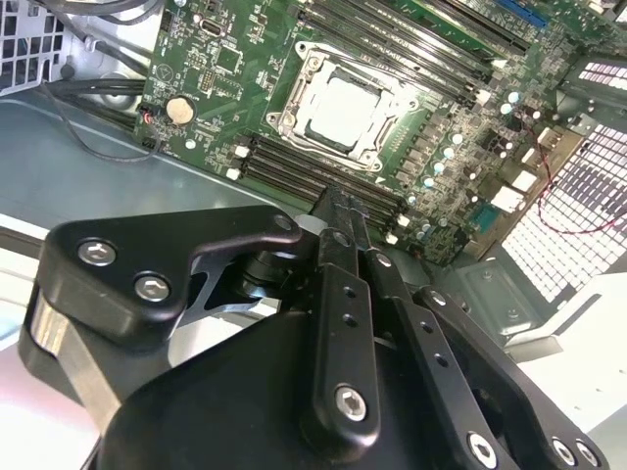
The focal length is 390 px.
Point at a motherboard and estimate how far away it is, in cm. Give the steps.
Location: (414, 105)
Endpoints: (135, 132), (571, 132)
Span in the image = 571 − 135 = 436 px
Actual span ≈ 33.9 cm
Depth = focal length × actual span / span in the image = 390 × 33.9 / 436 = 30.3 cm
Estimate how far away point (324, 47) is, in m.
0.277
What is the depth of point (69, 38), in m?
0.284
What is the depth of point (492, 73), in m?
0.284
